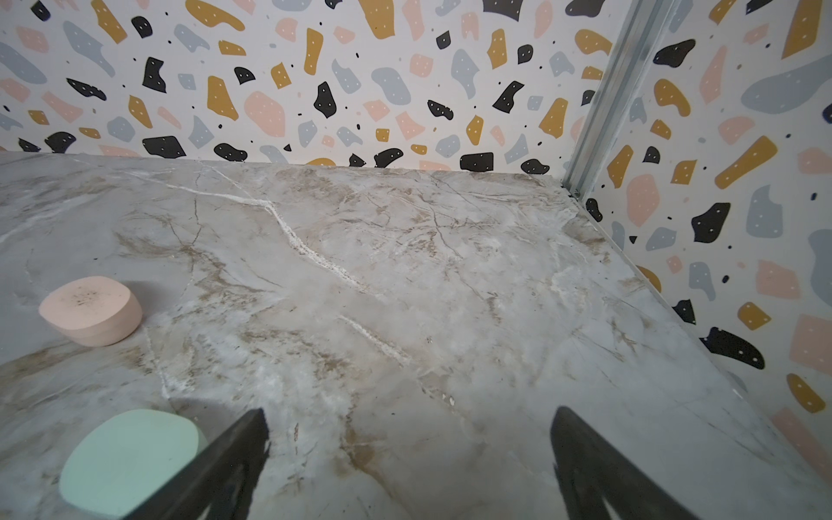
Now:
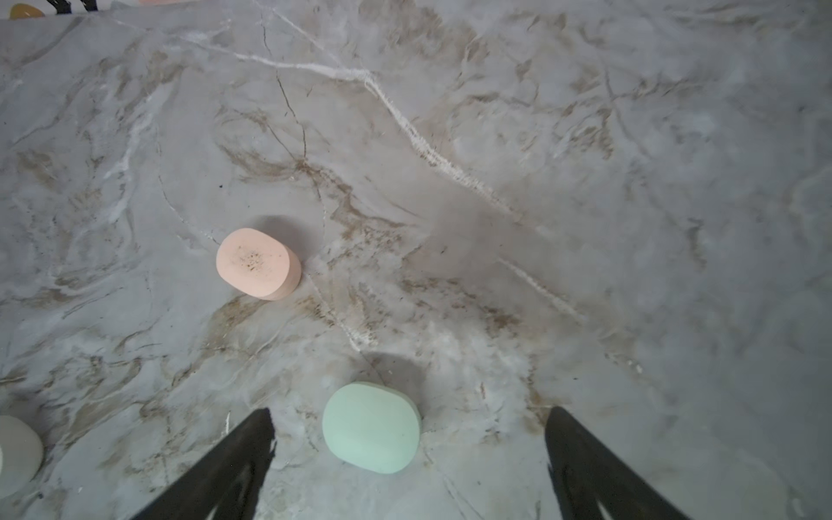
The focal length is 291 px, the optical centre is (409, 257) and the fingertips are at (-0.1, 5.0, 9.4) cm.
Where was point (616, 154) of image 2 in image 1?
[438, 255]
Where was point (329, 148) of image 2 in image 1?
[218, 240]
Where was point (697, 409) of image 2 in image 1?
[503, 435]
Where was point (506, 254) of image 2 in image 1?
[347, 312]
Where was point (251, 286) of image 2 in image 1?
[70, 319]
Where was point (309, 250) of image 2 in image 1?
[159, 307]
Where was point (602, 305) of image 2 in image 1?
[422, 350]
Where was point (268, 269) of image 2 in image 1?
[100, 304]
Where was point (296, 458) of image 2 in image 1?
out of view
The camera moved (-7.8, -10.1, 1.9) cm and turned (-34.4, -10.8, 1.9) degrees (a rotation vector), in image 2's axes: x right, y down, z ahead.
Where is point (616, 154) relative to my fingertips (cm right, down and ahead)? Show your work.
Same point in image 1: (438, 255)
Lens distortion: small
Corrected for the turn = (438, 255) rotated by (34.4, 10.8, -1.9) degrees = (507, 47)
Parallax in x = 507 - 616 = -109 px
Pixels from centre = 507 - 409 = 98 px
Depth = (focal length * move right - pixels from centre * move ahead) / parallax = (291 * (-7.8) - 98 * 1.9) / (-109) = (-2269.8 - 186.2) / (-109) = -2456 / (-109) = 22.5 cm
Right of the camera: about 16.0 cm
Down from the camera: about -7.5 cm
Offset = (right, down, depth) - fingertips = (16.0, -7.5, 22.5) - (-0.1, 5.0, 9.4) = (16.1, -12.5, 13.1) cm
Between the fingers? no
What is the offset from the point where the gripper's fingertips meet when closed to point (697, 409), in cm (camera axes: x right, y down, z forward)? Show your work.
Same point in image 1: (503, 435)
Lens distortion: small
Corrected for the turn = (503, 435) rotated by (34.4, 10.8, -1.9) degrees = (552, 243)
Parallax in y = 243 - 409 = -166 px
Pixels from centre = 243 - 257 = -14 px
Depth = (focal length * move down - pixels from centre * move ahead) / parallax = (291 * (-10.1) - (-14) * 1.9) / (-166) = (-2939.1 - (-26.6)) / (-166) = -2912.5 / (-166) = 17.5 cm
Right of the camera: about 17.4 cm
Down from the camera: about 8.6 cm
Offset = (right, down, depth) - fingertips = (17.4, 8.6, 17.5) - (-0.1, 5.0, 9.4) = (17.5, 3.6, 8.1) cm
Between the fingers? no
